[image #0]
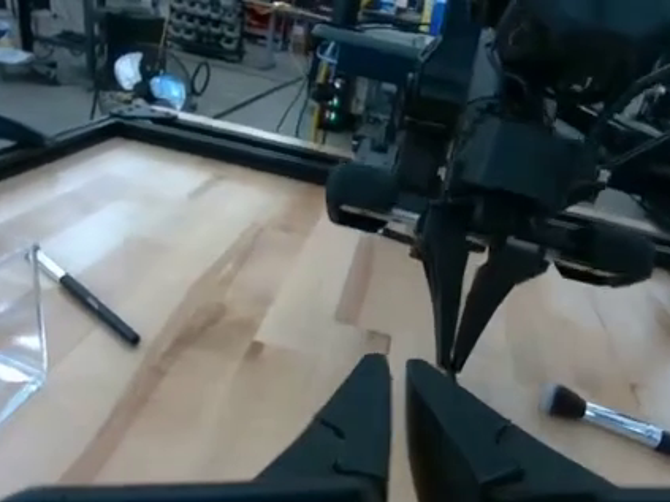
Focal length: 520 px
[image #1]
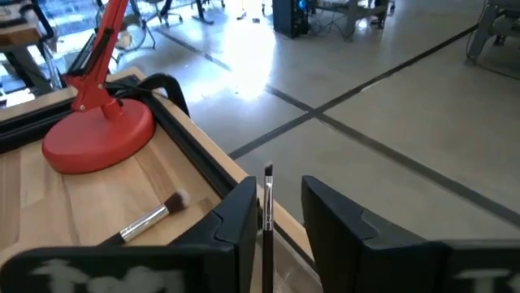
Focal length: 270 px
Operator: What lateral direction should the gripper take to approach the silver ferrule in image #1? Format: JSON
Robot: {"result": "left"}
